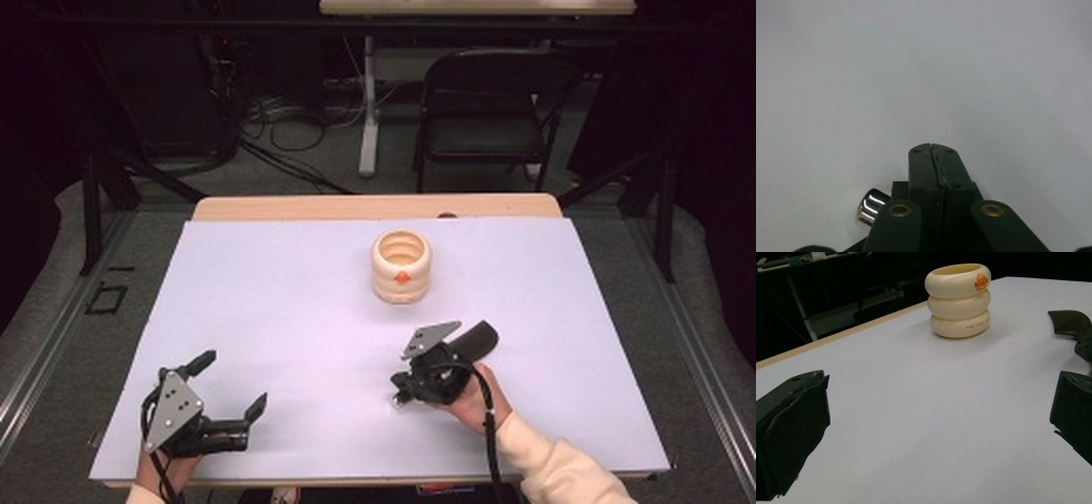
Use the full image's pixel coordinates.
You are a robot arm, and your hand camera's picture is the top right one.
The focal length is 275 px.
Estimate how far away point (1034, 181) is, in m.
0.12
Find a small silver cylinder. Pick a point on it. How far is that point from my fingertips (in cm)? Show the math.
Where the fingertips would meet: at (929, 166), depth: about 11.2 cm
Small silver cylinder: at (869, 207), depth: about 12.3 cm
Ahead = object depth - fingertip depth = 12.3 - 11.2 = 1.1 cm
Right of the fingertips: about -2.6 cm
Down from the fingertips: about 1.9 cm
Total distance = sqrt(ahead^2 + right^2 + down^2) = sqrt(1.1^2 + (-2.6)^2 + 1.9^2) = 3.4 cm
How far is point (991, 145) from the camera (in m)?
0.13
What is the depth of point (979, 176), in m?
0.13
